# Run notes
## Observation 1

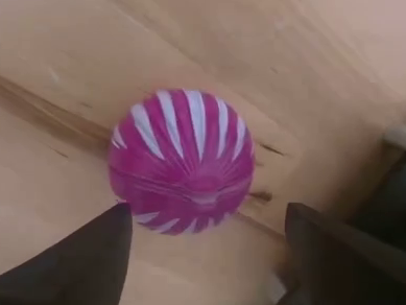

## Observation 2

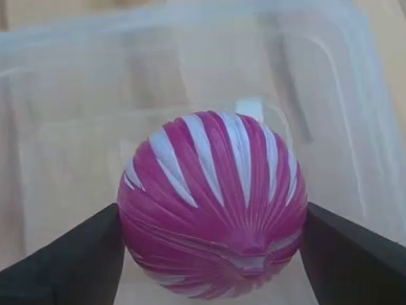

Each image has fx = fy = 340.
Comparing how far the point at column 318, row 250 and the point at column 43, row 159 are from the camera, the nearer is the point at column 318, row 250.
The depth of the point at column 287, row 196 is 9 cm.
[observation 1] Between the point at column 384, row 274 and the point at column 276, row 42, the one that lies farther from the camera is the point at column 276, row 42.
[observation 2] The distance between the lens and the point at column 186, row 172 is 9 cm.
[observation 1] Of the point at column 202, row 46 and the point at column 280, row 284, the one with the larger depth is the point at column 280, row 284.
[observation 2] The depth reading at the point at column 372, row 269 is 7 cm.
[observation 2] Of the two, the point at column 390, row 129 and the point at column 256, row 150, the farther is the point at column 390, row 129.
